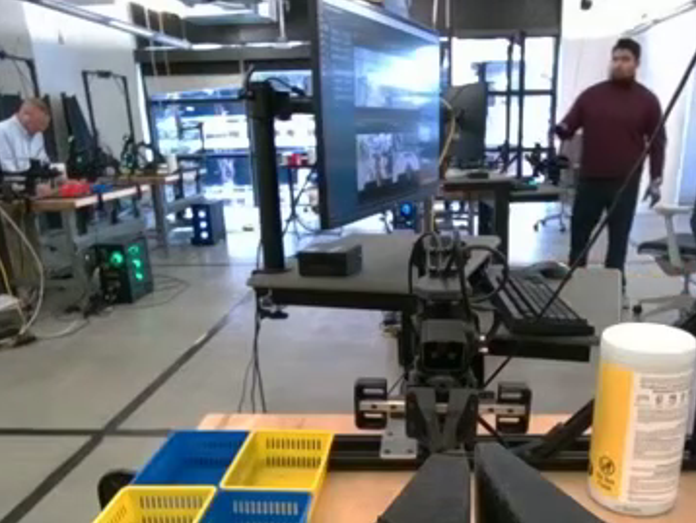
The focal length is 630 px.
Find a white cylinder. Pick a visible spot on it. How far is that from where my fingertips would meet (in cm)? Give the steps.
Where the fingertips would meet: pixel (463, 464), depth ≈ 11.0 cm
White cylinder: pixel (648, 350), depth ≈ 68.8 cm
Forward = object depth - fingertip depth = 68.8 - 11.0 = 57.8 cm
Right of the fingertips ≈ 25.6 cm
Down from the fingertips ≈ -2.3 cm
Total distance = √(forward² + right² + down²) = √(57.8² + 25.6² + (-2.3)²) = 63.3 cm
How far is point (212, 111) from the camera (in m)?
5.552
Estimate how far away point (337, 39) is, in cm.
111.7
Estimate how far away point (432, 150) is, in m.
1.635
